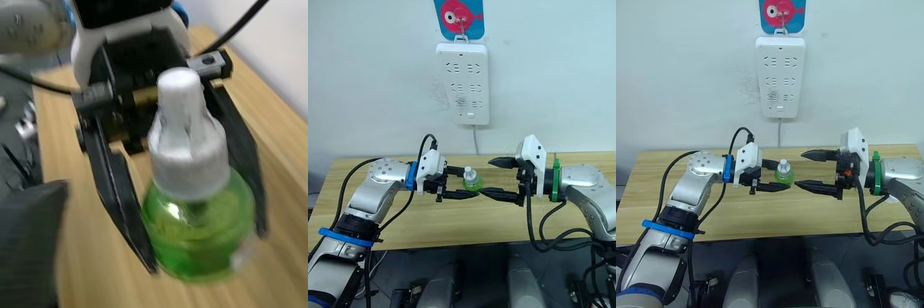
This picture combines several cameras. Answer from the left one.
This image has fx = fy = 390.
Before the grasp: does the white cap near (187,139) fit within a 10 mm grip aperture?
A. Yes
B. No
B. No
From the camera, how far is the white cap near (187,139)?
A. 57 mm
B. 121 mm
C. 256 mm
B. 121 mm
